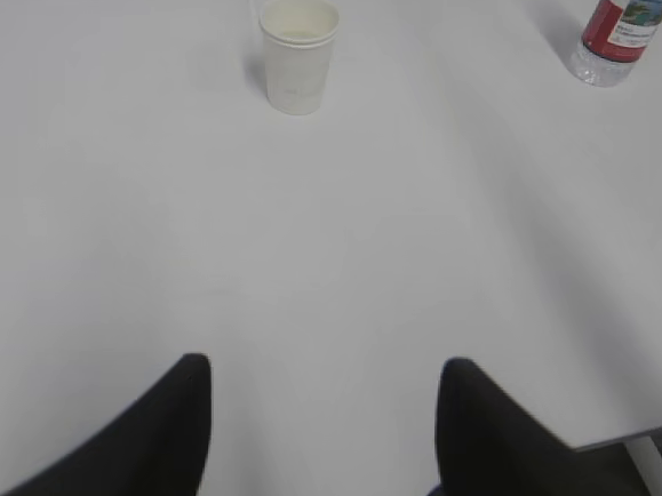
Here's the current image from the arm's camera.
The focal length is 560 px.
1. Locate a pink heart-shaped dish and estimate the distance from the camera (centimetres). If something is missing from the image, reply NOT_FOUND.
NOT_FOUND
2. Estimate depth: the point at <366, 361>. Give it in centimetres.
roughly 37.8 centimeters
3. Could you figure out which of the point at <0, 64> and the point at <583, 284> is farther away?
the point at <0, 64>
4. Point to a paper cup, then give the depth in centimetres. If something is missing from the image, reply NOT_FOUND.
<298, 53>, 46.4 centimeters
